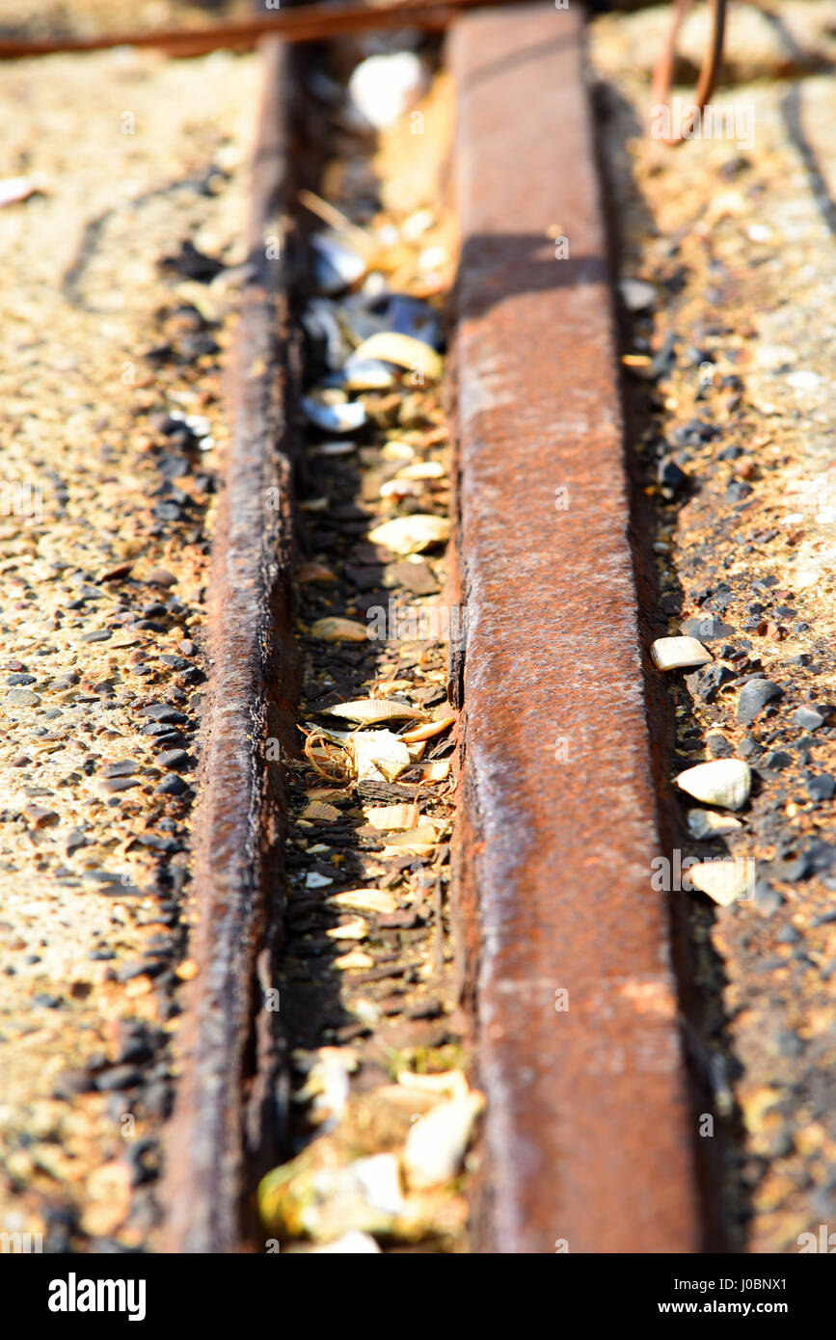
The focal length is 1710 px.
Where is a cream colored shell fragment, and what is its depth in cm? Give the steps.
Pixel: (374, 710)
Opposite edges: (320, 710), (425, 711)
Size in the image = √((425 − 320)² + (711 − 710)²) = 105 px
Actual size ≈ 3.9 cm
Depth = focal length × actual size / size in the image = 1710 × 3.9 / 105 = 63.5 cm
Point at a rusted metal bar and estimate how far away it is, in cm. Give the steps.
Pixel: (239, 753)
Opposite edges: (210, 1250), (276, 50)
Size in the image = √((276 − 210)² + (1250 − 50)²) = 1202 px
Actual size ≈ 41.1 cm
Depth = focal length × actual size / size in the image = 1710 × 41.1 / 1202 = 58.5 cm
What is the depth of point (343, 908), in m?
0.583
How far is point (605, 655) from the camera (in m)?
0.607
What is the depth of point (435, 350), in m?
0.818
